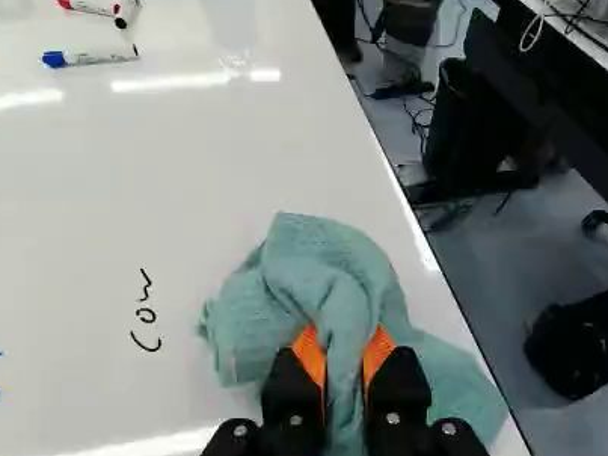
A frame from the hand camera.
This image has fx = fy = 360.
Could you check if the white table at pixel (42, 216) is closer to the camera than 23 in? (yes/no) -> Yes.
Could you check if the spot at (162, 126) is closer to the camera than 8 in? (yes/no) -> No.
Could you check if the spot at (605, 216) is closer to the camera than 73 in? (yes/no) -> Yes.
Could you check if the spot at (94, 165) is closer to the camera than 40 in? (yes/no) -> Yes.
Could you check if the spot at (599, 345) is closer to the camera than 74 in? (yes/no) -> Yes.
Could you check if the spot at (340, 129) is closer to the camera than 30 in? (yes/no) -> Yes.
